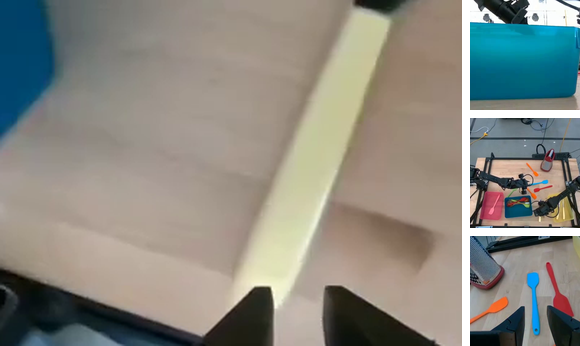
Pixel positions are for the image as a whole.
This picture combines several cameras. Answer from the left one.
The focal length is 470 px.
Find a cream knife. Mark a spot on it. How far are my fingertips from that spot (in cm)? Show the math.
Where the fingertips would meet: pixel (295, 304), depth: about 10.9 cm
Cream knife: pixel (309, 164), depth: about 12.2 cm
Ahead = object depth - fingertip depth = 12.2 - 10.9 = 1.3 cm
Right of the fingertips: about 0.5 cm
Down from the fingertips: about -3.4 cm
Straight-line distance = sqrt(ahead^2 + right^2 + down^2) = sqrt(1.3^2 + 0.5^2 + (-3.4)^2) = 3.7 cm
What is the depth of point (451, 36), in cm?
10.2
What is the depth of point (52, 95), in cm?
14.4
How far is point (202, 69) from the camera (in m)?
0.12
